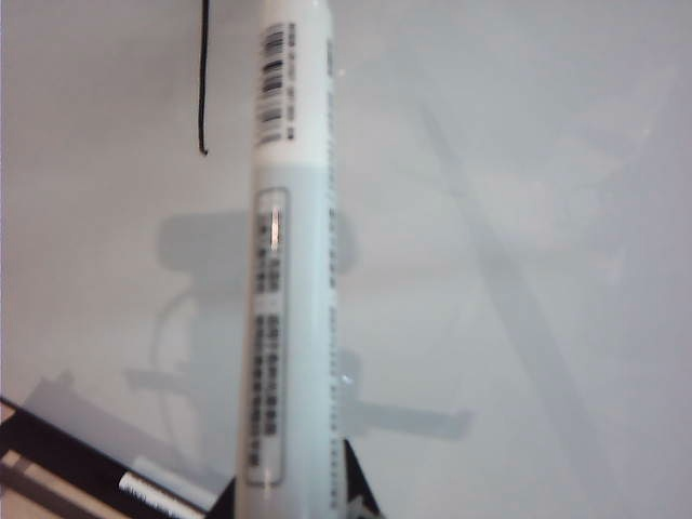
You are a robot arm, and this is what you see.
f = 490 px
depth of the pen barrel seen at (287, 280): 3.4 inches
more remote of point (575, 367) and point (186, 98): point (186, 98)
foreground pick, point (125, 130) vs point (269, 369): point (269, 369)
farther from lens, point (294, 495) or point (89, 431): point (89, 431)
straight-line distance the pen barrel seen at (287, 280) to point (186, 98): 17.5 inches
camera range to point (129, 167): 19.0 inches
